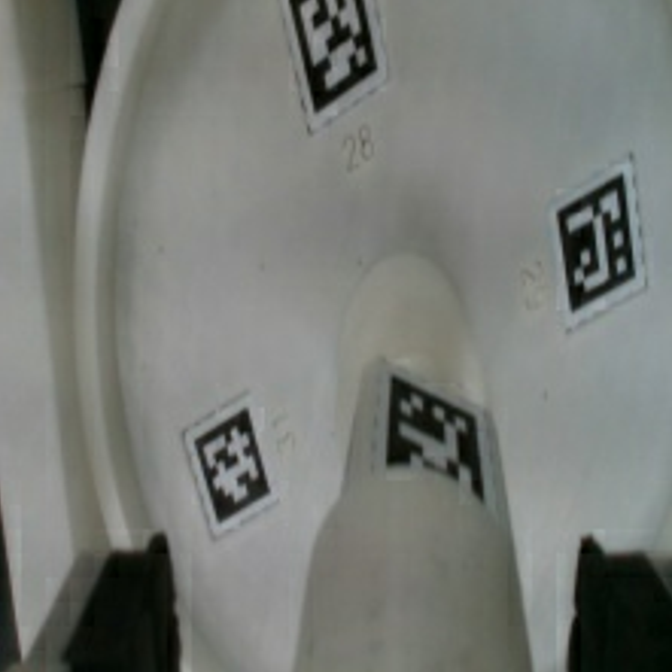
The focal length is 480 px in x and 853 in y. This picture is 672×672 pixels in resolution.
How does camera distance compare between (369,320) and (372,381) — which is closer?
(372,381)

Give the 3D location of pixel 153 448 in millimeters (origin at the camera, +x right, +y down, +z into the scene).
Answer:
(-62, 21, 164)

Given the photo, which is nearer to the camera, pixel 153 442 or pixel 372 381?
pixel 372 381

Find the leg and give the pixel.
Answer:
(408, 497)

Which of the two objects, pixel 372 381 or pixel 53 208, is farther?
pixel 53 208

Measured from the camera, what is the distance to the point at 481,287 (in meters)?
0.152

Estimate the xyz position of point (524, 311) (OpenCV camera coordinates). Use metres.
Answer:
(0.060, -0.004, 0.153)

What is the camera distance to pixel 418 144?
144mm

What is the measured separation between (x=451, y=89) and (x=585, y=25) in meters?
0.039

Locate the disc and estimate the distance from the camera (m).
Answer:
[211, 269], 0.153 m

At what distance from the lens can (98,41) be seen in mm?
143

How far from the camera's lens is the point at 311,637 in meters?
0.082

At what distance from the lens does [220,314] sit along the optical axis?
15.6 cm

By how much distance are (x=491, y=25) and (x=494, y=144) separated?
0.019m

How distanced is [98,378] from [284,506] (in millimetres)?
63

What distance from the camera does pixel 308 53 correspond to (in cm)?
14.0

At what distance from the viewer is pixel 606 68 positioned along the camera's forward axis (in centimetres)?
13.9

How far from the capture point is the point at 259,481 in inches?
6.55

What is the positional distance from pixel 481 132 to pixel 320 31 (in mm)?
51
